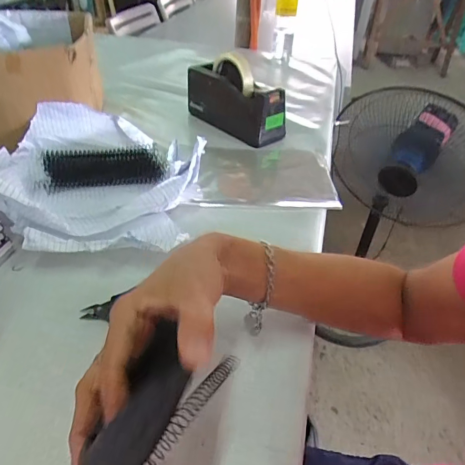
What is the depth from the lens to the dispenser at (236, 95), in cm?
73.0
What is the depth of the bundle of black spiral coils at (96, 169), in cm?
60.8
